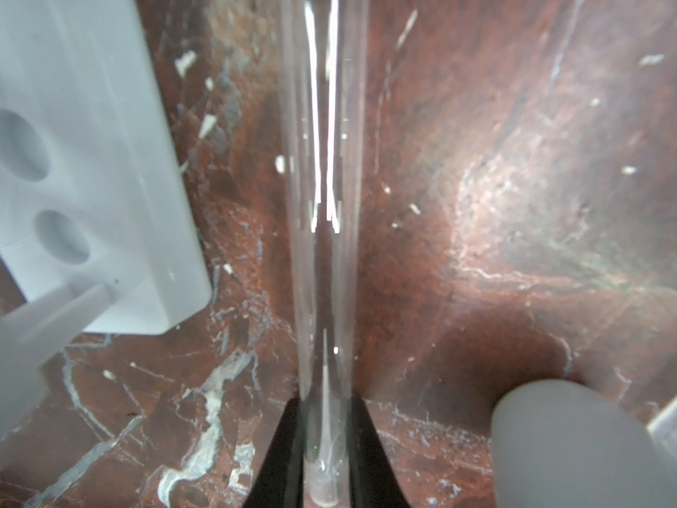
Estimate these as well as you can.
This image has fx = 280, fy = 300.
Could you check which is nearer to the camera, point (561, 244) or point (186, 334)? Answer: point (561, 244)
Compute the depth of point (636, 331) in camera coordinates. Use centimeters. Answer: 7
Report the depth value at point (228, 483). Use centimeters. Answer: 12
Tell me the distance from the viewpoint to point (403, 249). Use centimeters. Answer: 7
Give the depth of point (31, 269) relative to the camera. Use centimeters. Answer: 6
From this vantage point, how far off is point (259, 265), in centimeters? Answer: 8
